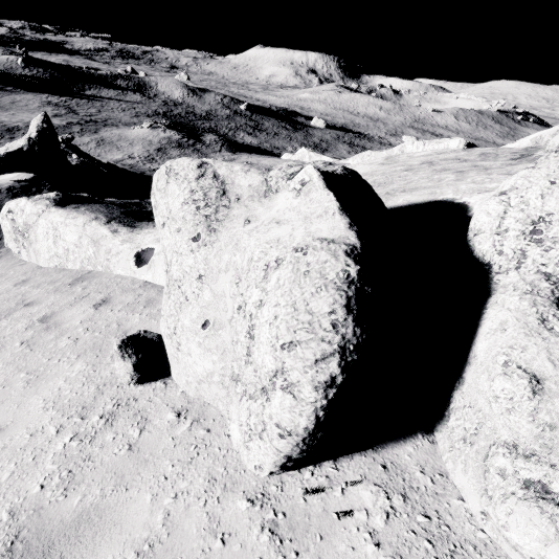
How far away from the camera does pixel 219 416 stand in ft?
10.8

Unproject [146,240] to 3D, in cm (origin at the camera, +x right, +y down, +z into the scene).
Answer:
(-348, -100, 907)

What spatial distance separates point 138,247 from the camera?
8869 mm

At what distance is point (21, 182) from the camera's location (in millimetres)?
18423

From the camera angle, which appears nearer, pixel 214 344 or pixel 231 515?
pixel 231 515

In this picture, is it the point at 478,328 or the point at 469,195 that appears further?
the point at 469,195

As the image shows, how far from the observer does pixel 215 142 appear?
52.6 meters

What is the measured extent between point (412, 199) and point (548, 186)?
1713mm

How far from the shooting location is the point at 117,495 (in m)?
2.70

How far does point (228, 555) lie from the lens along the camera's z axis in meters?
2.09

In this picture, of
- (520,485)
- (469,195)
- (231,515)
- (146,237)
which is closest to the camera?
(520,485)

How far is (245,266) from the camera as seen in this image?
9.16 feet

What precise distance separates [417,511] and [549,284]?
6.27ft

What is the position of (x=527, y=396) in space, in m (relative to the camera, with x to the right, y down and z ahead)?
(1.53, 0.72, 1.96)

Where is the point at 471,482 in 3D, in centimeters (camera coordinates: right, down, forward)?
(126, 133, 207)

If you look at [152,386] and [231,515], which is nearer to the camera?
[231,515]

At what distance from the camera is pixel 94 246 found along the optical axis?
978 cm

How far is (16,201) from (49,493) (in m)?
11.8

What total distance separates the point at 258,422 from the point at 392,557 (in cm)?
119

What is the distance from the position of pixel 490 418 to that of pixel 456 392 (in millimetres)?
415

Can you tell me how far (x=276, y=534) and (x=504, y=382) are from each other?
1799 millimetres

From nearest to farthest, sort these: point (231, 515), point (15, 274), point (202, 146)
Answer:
point (231, 515)
point (15, 274)
point (202, 146)

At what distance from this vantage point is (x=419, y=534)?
1.95 meters
